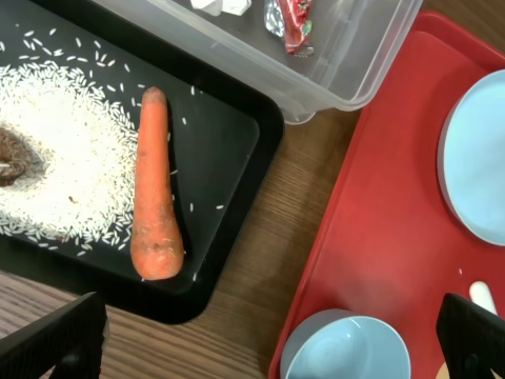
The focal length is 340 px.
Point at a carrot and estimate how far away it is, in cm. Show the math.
Position in the image: (156, 251)
Endpoints: (143, 98), (159, 279)
Apparent span = √((159 − 143)² + (279 − 98)²) = 182 px
Physical span ≈ 13.8 cm
Depth = focal length × physical span / apparent span = 340 × 13.8 / 182 = 25.8 cm
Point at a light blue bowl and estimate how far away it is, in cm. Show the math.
Position in the image: (343, 345)
Endpoints: (286, 344), (404, 344)
Apparent span = 404 − 286 = 118 px
Physical span ≈ 10.4 cm
Depth = focal length × physical span / apparent span = 340 × 10.4 / 118 = 30.0 cm
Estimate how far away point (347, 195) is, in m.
0.328
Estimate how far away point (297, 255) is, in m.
0.319
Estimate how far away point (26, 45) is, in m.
0.249
